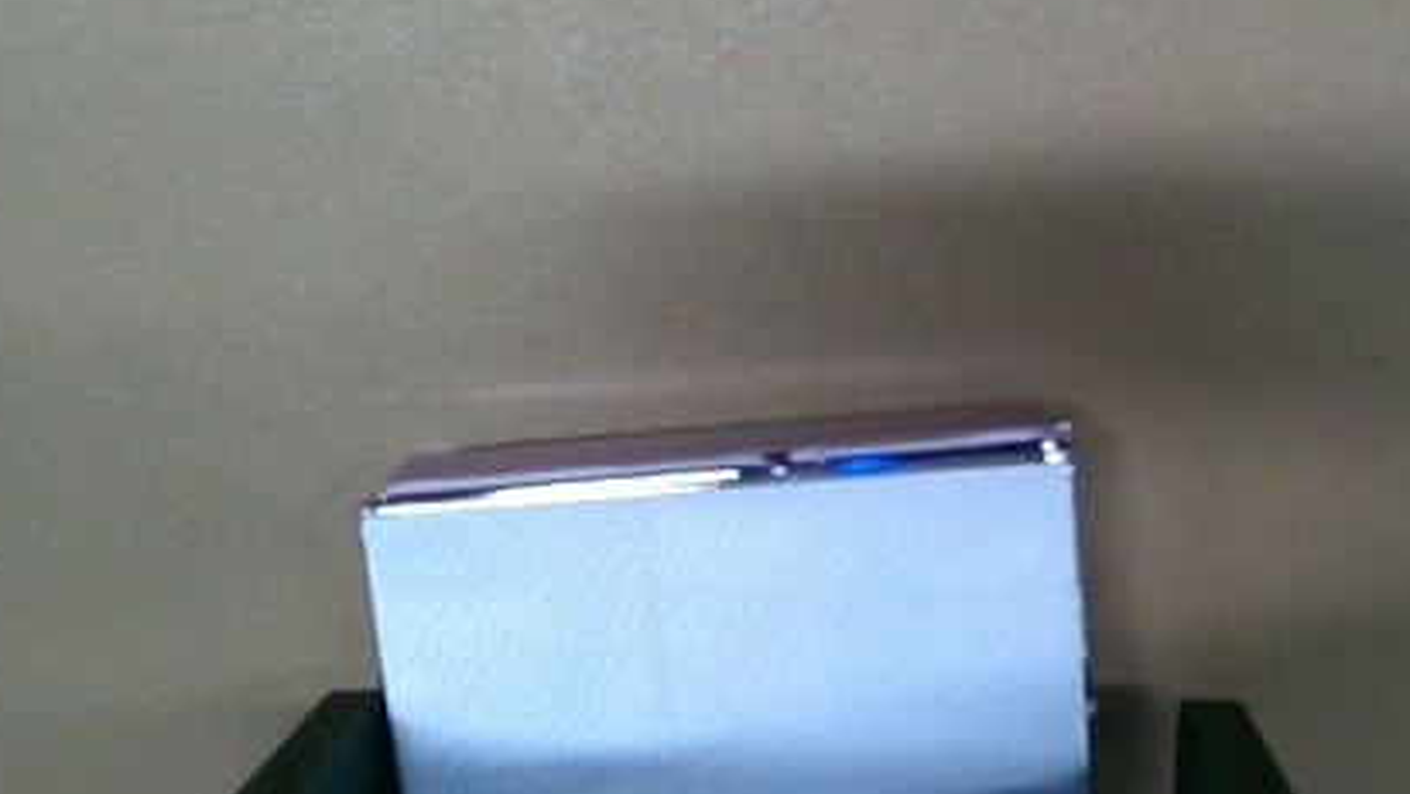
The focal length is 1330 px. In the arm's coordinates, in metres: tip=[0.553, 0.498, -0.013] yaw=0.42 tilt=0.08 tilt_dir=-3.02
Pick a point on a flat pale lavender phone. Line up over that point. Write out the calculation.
Flat pale lavender phone: at (734, 740)
Spot straight below the gripper: (801, 733)
Gap right in the image ≈ -0.002 m
Gap up in the image ≈ 0.013 m
Image right, in the arm's axes = (cos(yaw), sin(yaw)) = (cos(0.42), sin(0.42)) = (0.913, 0.408)
Image up, in the arm's axes = (-sin(yaw), cos(yaw)) = (-0.408, 0.913)
Move = gap right × image right + gap up × image up = -0.002 × (0.913, 0.408) + 0.013 × (-0.408, 0.913) = (-0.007, 0.011) m
Target = tip + move = (0.553, 0.498) + (-0.007, 0.011) = (0.546, 0.509) m
Length of the move = √((-0.007)² + 0.011²) = 0.013 m
Already lined up (within 0.02 m)? 0.013 < 0.02, so yes
